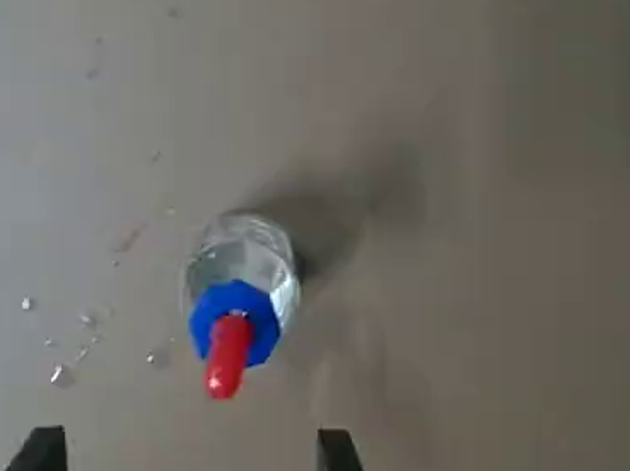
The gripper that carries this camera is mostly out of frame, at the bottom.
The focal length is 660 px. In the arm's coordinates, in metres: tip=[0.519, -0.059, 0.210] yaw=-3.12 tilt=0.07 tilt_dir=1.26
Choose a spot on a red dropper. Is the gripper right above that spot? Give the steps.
Red dropper: pixel (231, 338)
Going straight down, the gripper lands at: (215, 316)
Offset right in the image ≈ 0.007 m
Offset up in the image ≈ -0.005 m
Image right, in the arm's axes = (cos(yaw), sin(yaw)) = (cos(-3.12), sin(-3.12)) = (-1.000, -0.022)
Image up, in the arm's axes = (-sin(yaw), cos(yaw)) = (0.022, -1.000)
Move = offset right × image right + offset up × image up = 0.007 × (-1.000, -0.022) + (-0.005) × (0.022, -1.000) = (-0.007, 0.005) m
Target = tip + move = (0.519, -0.059) + (-0.007, 0.005) = (0.512, -0.054) m
Distance to move = √((-0.007)² + 0.005²) = 0.009 m
Lined up (within 0.02 m)? 0.009 < 0.02, so yes
